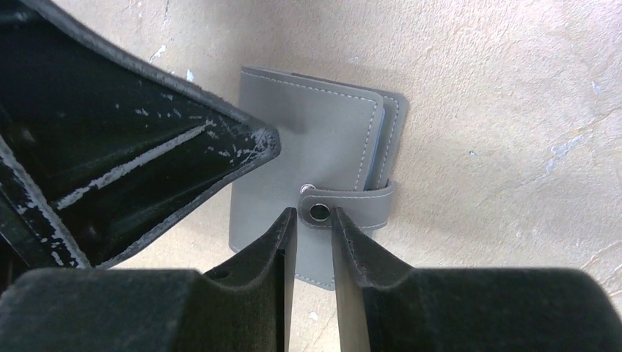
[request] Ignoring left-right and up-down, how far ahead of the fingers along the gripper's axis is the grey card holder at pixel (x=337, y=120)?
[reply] Approx. 2.7 centimeters.
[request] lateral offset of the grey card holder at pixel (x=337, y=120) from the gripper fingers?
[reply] From here, 1.1 centimeters right.
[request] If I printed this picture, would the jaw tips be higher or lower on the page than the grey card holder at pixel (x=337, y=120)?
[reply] In the picture, the jaw tips appear lower than the grey card holder at pixel (x=337, y=120).
